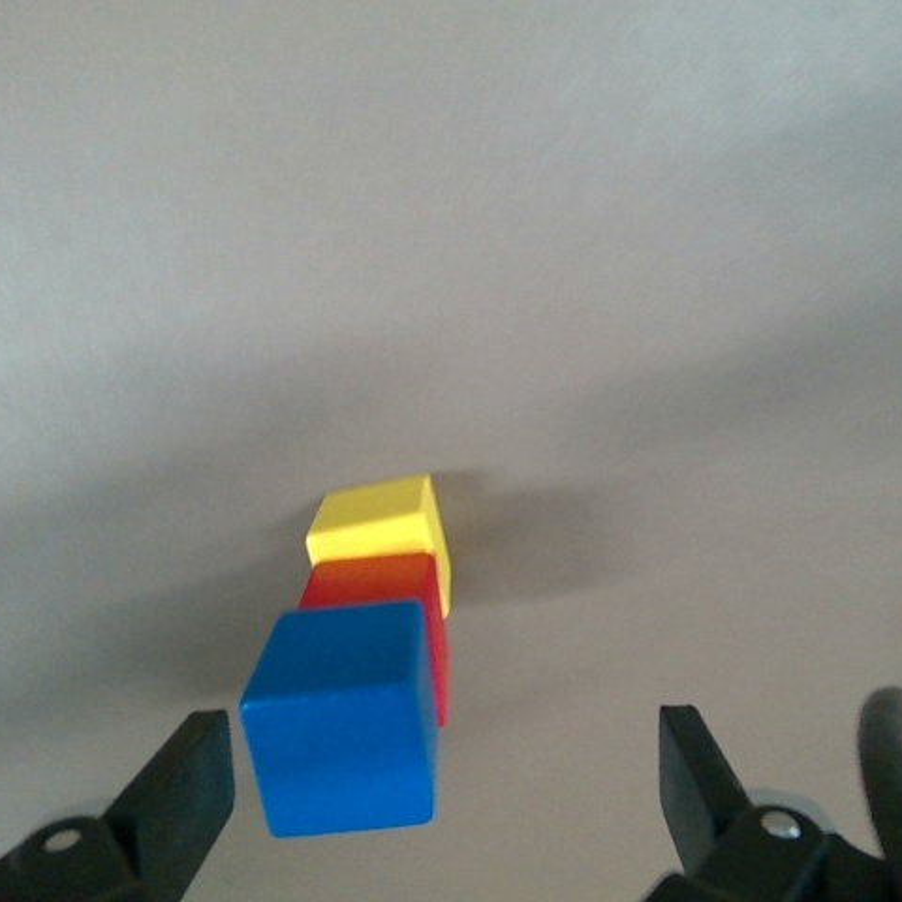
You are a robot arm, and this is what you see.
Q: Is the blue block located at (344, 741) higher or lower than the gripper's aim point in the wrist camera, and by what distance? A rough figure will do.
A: 1 in down
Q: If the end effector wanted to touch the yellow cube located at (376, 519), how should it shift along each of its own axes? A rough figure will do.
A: 1 in to the left, 1 in up, 5 in forward
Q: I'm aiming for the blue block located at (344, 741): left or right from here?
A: left
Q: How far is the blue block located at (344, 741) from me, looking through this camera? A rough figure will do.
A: 8 in
